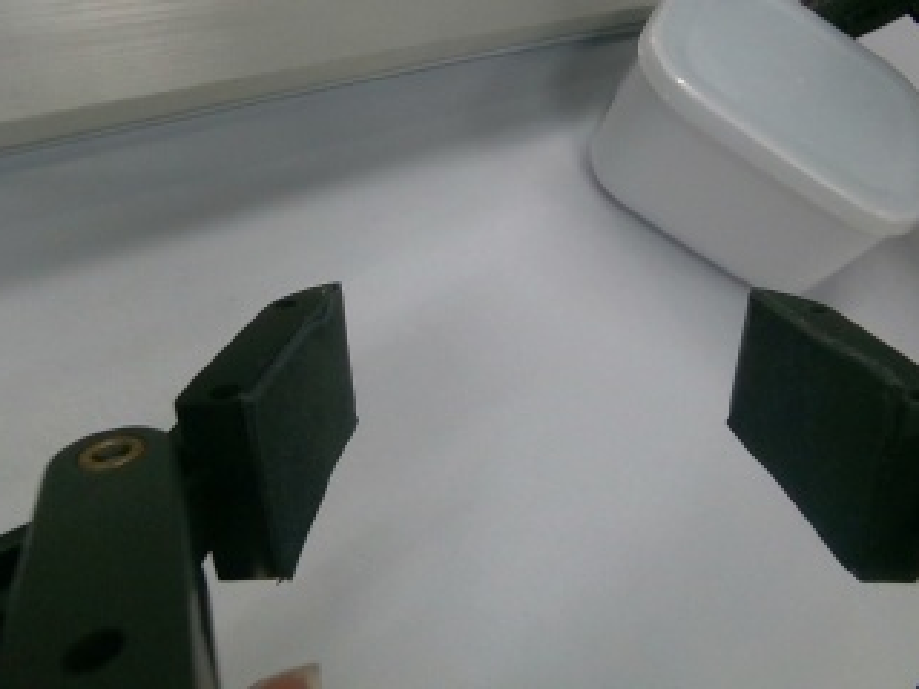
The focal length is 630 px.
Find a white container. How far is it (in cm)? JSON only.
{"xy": [762, 144], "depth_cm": 22.2}
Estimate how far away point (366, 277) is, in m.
0.210
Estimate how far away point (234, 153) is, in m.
0.215
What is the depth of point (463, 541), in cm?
17.8
